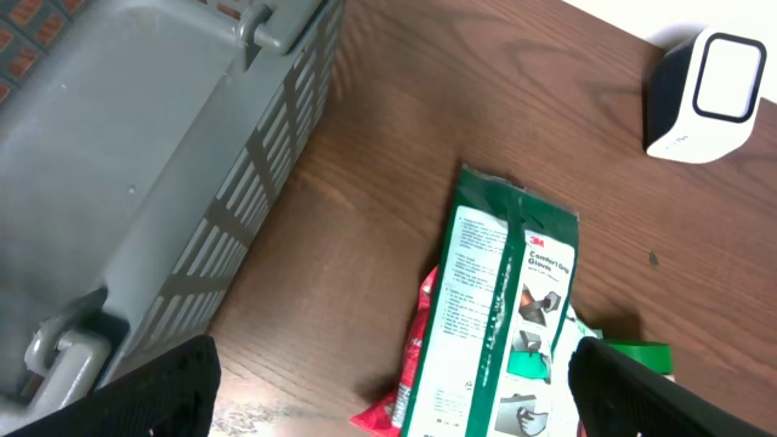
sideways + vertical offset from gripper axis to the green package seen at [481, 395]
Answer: Right 7.7cm, down 20.6cm
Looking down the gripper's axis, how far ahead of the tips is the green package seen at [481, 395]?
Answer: 16.1cm
